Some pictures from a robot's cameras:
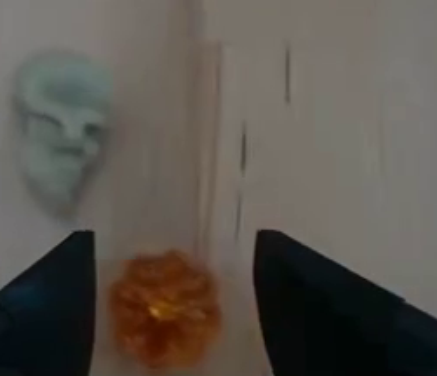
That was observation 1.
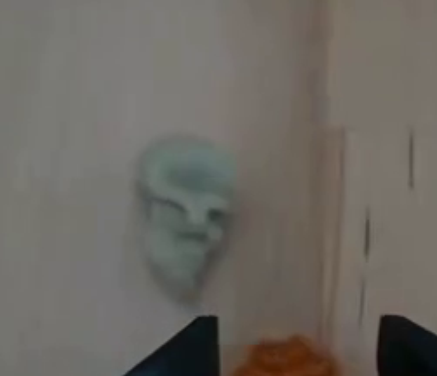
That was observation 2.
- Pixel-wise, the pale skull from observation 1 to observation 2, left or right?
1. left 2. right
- 2
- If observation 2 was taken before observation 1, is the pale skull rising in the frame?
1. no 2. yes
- 2
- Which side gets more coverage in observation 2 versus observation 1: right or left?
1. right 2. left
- 2
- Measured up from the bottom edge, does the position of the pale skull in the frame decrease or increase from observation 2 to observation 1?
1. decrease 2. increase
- 2
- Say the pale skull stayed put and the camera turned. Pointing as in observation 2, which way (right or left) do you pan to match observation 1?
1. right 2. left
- 1
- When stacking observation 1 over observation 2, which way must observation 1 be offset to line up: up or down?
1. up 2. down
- 2
